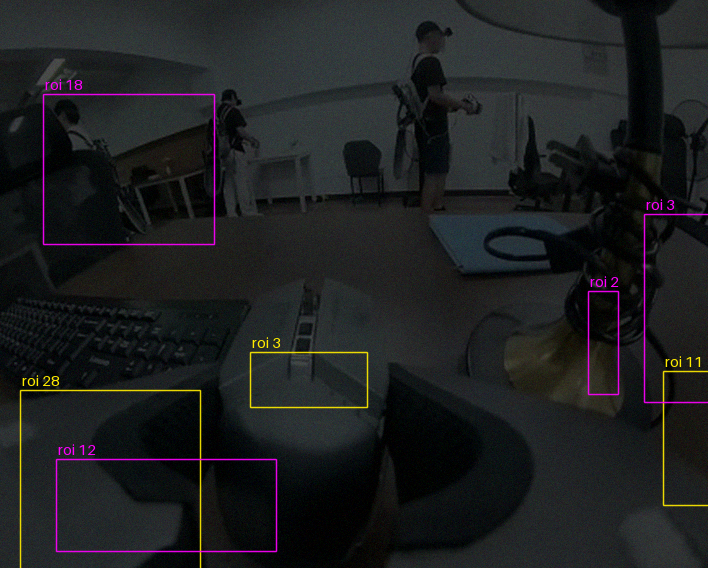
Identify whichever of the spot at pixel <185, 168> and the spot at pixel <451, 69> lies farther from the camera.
the spot at pixel <185, 168>
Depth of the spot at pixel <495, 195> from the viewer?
around 10.5 ft
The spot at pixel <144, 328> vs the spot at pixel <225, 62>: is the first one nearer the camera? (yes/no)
yes
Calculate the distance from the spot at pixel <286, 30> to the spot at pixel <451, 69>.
around 7.1 ft
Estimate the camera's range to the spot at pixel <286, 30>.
around 6.8 ft
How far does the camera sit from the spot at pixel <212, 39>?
around 6.9 ft
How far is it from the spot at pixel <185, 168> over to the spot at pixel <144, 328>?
around 15.6 ft
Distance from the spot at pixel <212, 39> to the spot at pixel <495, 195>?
around 15.4 ft
